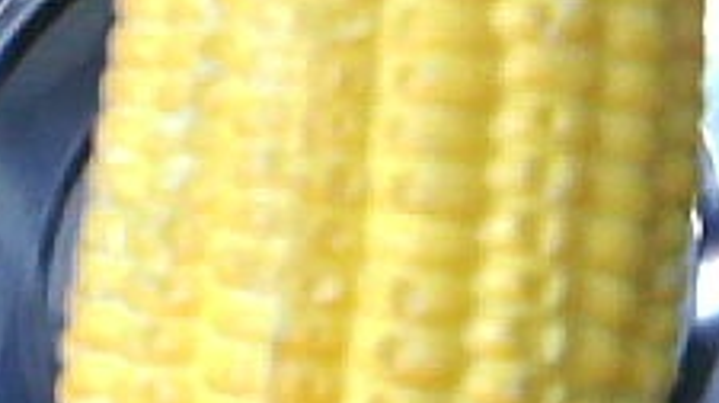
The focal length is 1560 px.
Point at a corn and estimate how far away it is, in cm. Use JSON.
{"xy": [378, 305], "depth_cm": 9.4}
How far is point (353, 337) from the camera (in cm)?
9.4
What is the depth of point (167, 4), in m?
0.101
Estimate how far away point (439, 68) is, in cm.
9.4
